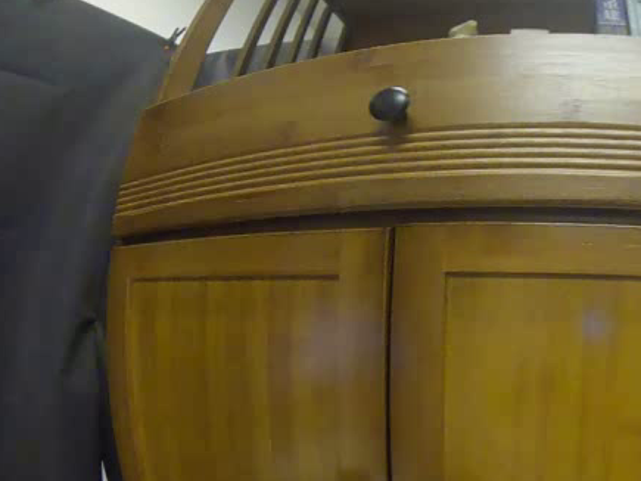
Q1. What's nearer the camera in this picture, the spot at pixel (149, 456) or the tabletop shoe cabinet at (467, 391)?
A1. tabletop shoe cabinet at (467, 391)

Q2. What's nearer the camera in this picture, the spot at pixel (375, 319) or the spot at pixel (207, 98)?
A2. spot at pixel (375, 319)

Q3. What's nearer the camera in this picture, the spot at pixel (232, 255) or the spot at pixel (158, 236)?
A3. spot at pixel (232, 255)

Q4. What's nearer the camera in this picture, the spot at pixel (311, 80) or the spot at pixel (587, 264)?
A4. spot at pixel (587, 264)

